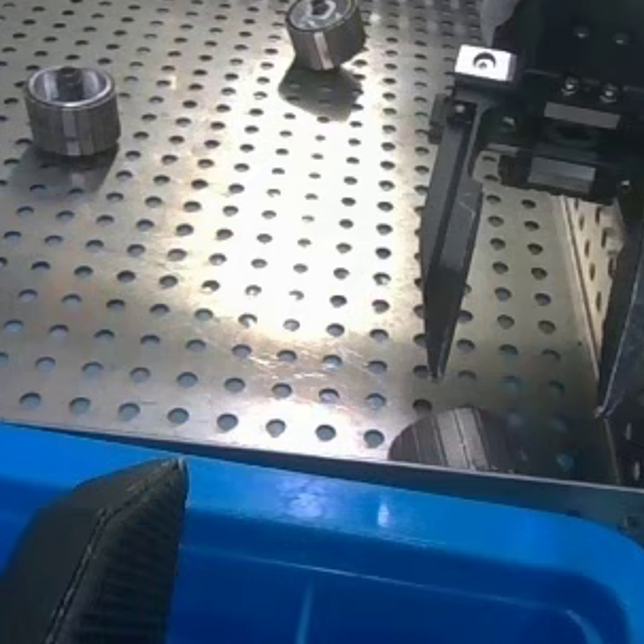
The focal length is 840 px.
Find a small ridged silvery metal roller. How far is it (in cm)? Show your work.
Pixel: (73, 98)
Edge pixels: (27, 117), (116, 106)
Size in pixels = √((116 - 27)² + (117 - 106)²) = 90 px
Physical size ≈ 3.7 cm
Depth = focal length · physical size / size in pixels = 840 · 3.7 / 90 = 34.5 cm
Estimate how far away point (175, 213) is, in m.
0.336
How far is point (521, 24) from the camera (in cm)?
23.6
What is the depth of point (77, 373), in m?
0.273
